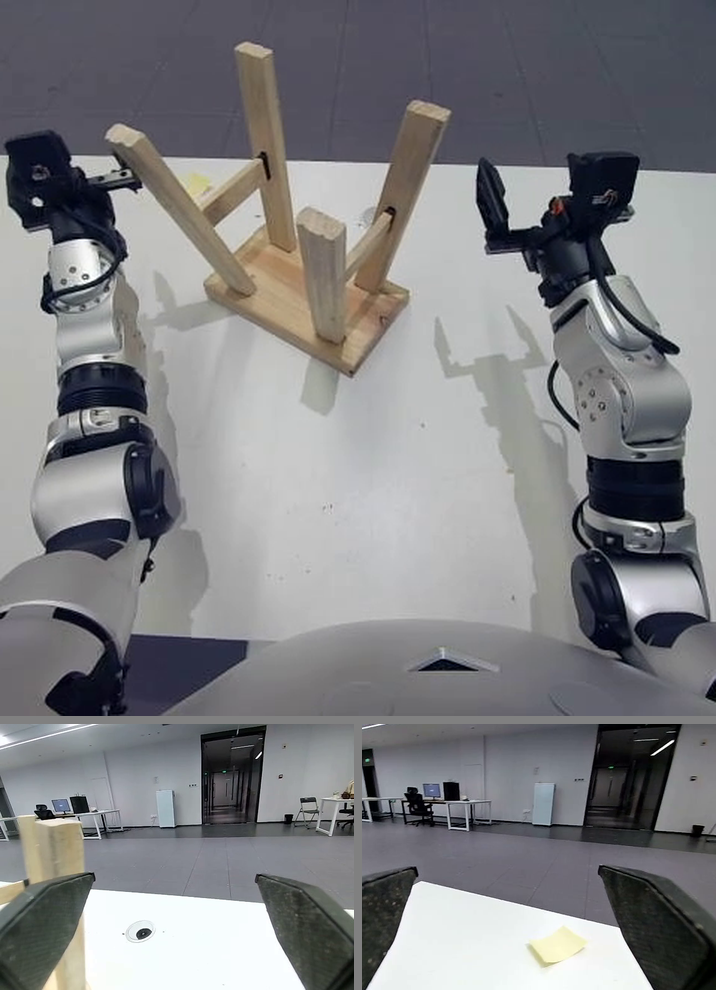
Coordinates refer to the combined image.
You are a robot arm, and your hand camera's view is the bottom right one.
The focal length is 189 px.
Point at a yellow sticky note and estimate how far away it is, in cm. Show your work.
Location: (557, 944)
Opposite edges: (554, 933), (565, 959)
Apparent size = √((565 − 554)² + (959 − 933)²) = 28 px
Physical size ≈ 4.8 cm
Depth = focal length × physical size ÷ apparent size = 189 × 4.8 ÷ 28 = 32.4 cm
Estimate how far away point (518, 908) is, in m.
0.405
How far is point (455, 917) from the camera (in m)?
0.377
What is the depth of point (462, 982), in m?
0.245
